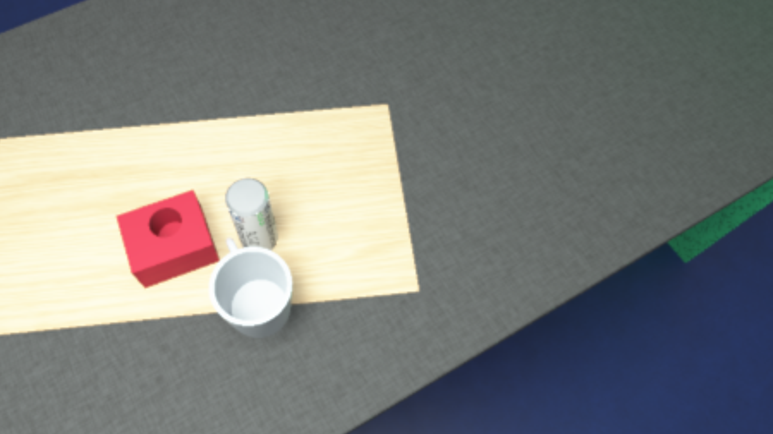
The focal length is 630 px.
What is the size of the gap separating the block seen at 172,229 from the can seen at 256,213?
3 centimetres.

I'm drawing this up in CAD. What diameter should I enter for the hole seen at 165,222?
4 centimetres.

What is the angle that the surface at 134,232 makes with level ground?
0 degrees.

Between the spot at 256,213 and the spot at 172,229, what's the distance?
18 centimetres.

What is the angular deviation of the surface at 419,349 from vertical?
90 degrees.

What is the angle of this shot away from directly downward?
25 degrees.

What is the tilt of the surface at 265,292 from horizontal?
1 degree.

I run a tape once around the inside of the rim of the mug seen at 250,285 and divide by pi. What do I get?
9 centimetres.

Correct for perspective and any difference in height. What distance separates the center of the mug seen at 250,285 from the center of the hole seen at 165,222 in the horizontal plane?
16 centimetres.

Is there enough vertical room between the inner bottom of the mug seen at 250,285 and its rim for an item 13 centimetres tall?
Nope.

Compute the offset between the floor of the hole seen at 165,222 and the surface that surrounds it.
5 centimetres.

